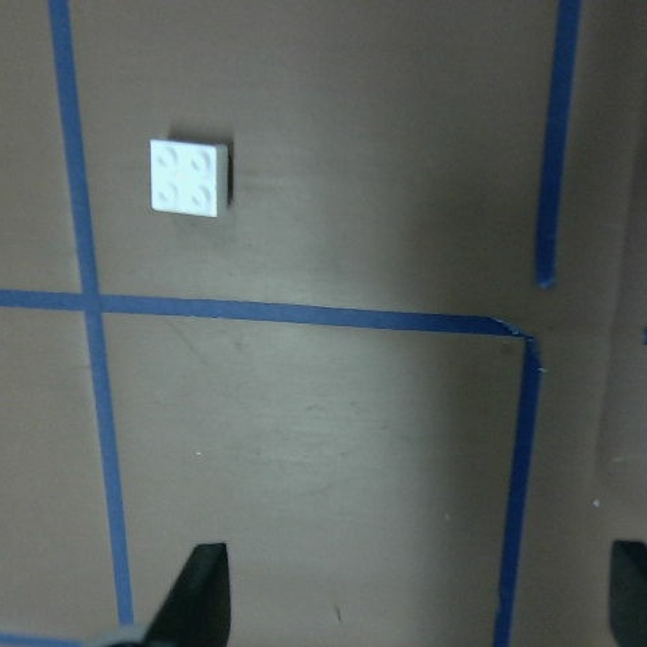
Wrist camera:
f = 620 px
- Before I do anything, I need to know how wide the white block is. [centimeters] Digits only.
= 3.6
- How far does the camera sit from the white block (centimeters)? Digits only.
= 30.4
